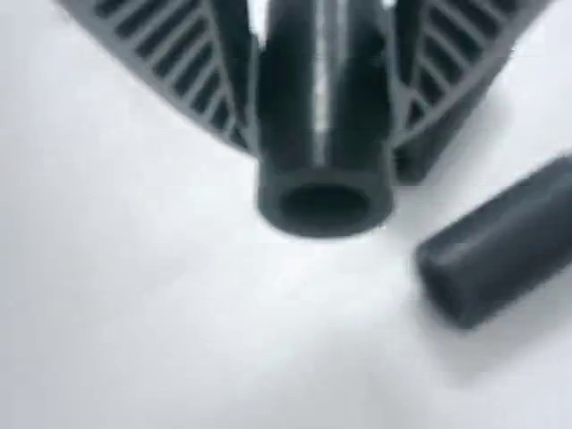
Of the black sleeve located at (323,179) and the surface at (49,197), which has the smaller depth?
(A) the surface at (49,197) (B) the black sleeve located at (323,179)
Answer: (B) the black sleeve located at (323,179)
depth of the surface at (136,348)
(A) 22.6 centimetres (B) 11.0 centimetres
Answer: (A) 22.6 centimetres
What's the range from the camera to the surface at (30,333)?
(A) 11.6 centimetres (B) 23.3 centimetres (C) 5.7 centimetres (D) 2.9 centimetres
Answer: (B) 23.3 centimetres
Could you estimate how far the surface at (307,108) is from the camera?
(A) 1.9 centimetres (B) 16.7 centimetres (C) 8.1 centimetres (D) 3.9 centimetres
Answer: (C) 8.1 centimetres
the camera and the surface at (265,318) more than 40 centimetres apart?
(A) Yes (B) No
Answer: (B) No
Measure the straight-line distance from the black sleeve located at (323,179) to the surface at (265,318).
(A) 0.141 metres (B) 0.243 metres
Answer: (A) 0.141 metres
